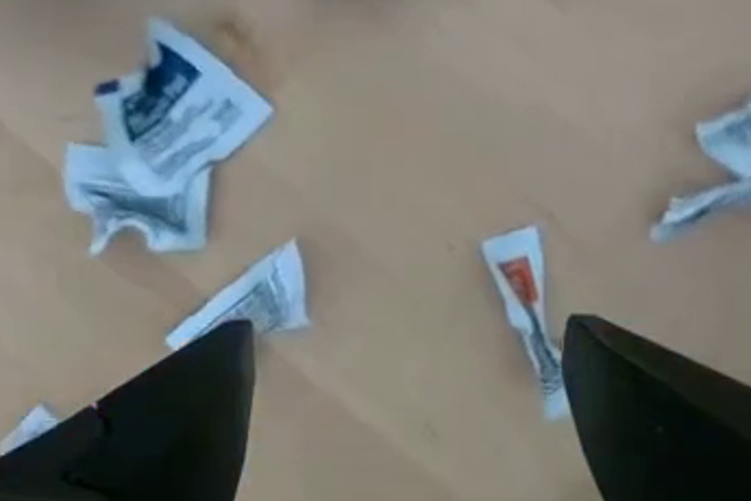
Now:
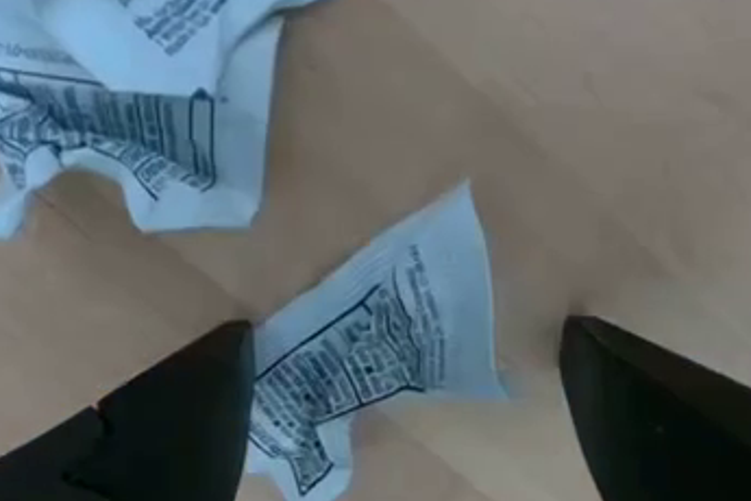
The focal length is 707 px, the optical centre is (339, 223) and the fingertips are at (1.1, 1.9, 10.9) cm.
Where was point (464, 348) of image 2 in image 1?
[295, 306]
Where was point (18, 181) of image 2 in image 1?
[104, 231]
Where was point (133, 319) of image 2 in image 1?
[149, 296]
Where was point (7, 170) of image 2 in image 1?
[99, 227]
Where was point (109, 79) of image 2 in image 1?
[140, 190]
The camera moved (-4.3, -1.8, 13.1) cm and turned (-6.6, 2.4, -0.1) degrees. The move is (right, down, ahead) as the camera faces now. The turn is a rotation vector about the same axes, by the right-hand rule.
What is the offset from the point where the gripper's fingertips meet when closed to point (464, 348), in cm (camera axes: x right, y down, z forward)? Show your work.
In image 1: (295, 306)
Lens distortion: small
Corrected for the turn = (295, 306) rotated by (6.6, -2.4, 0.1) degrees = (265, 224)
Disparity in x = 265 - 464 = -199 px
Pixels from centre = 265 - 339 = -74 px
Depth = (focal length * move right - pixels from centre * move ahead) / disparity = (707 * (-4.3) - (-74) * 13.1) / (-199) = (-3040.1 - (-969.4)) / (-199) = -2070.7 / (-199) = 10.4 cm
Right of the camera = (x - centre x) * depth / focal length = (464 - 339) * 10.4 / 707 = 1.8 cm
Down from the camera = (y - centre y) * depth / focal length = (348 - 223) * 10.4 / 707 = 1.8 cm
From the fingertips = (right, down, depth) - fingertips = (1.8, 1.8, 10.4) - (1.1, 1.9, 10.9) = (0.7, -0.1, -0.5) cm
Would the fingertips close on that exact spot? yes
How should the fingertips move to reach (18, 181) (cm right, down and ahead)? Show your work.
In image 1: (104, 231)
Lens distortion: small
Corrected for the turn = (104, 231) rotated by (6.6, -2.4, 0.1) degrees = (69, 148)
Disparity in x = 69 - 18 = 51 px
Pixels from centre = 69 - 339 = -270 px
Depth = (focal length * move right - pixels from centre * move ahead) / disparity = (707 * (-4.3) - (-270) * 13.1) / 51 = (-3040.1 - (-3537)) / 51 = 496.9 / 51 = 9.7 cm
Right of the camera = (x - centre x) * depth / focal length = (18 - 339) * 9.7 / 707 = -4.4 cm
Down from the camera = (y - centre y) * depth / focal length = (181 - 223) * 9.7 / 707 = -0.6 cm
From the fingertips = (right, down, depth) - fingertips = (-4.4, -0.6, 9.7) - (1.1, 1.9, 10.9) = (-5.5, -2.5, -1.2) cm
Would the fingertips close on that exact spot? no
